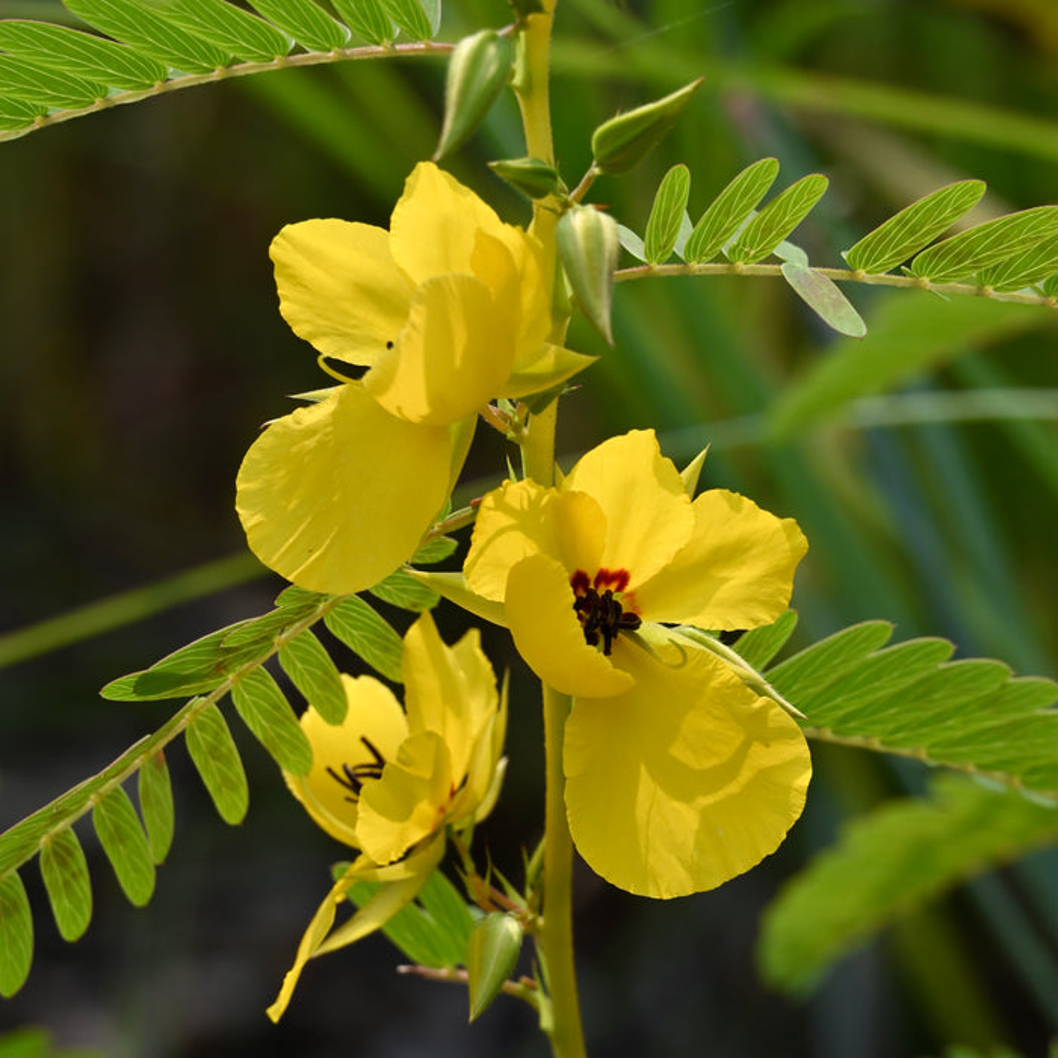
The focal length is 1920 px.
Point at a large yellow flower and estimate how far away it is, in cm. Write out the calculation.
Position in the image: (637, 671)
Edges: (587, 458), (718, 880)
Apparent size = √((718 - 587)² + (880 - 458)²) = 442 px
Physical size ≈ 3.3 cm
Distance from the camera = focal length × physical size / apparent size = 1920 × 3.3 / 442 = 14.3 cm
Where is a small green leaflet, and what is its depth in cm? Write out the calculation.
Position in the image: (913, 227)
Edges: (850, 266), (984, 183)
Apparent size = √((984 - 850)² + (266 - 183)²) = 158 px
Physical size ≈ 1.4 cm
Distance from the camera = focal length × physical size / apparent size = 1920 × 1.4 / 158 = 17.0 cm
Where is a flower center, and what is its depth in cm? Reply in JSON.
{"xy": [602, 606], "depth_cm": 14.8}
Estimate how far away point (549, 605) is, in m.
0.139
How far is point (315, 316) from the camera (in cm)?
14.9
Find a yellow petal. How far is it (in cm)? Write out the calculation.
Position in the image: (680, 777)
Edges: (575, 841), (786, 714)
Apparent size = √((786 - 575)² + (841 - 714)²) = 246 px
Physical size ≈ 1.8 cm
Distance from the camera = focal length × physical size / apparent size = 1920 × 1.8 / 246 = 14.0 cm
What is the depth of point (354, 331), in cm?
15.0
